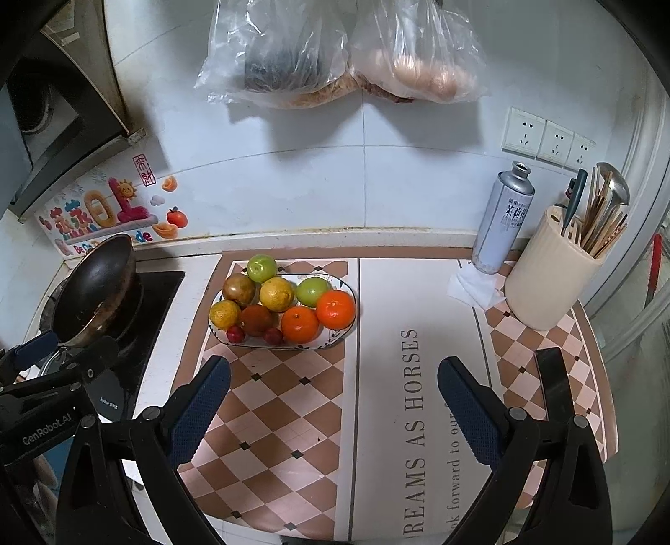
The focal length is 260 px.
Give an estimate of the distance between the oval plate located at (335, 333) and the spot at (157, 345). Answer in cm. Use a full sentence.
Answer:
The actual distance between the oval plate located at (335, 333) and the spot at (157, 345) is close to 38.5 cm.
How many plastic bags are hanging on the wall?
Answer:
Two
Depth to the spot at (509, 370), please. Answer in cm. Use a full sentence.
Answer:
The spot at (509, 370) is at a depth of 36.4 cm.
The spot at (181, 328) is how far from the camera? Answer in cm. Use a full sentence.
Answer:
Relative to the camera, the spot at (181, 328) sits at a depth of 47.4 cm.
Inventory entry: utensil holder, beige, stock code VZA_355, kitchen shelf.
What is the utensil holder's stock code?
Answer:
VZA_355
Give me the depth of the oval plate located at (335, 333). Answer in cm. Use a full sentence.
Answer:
In camera coordinates, the oval plate located at (335, 333) has a depth of 42.9 cm.
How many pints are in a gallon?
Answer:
There are eight pints in a gallon.
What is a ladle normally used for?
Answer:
It is used for scooping and serving soups or other liquids.
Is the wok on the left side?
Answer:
Yes, it is
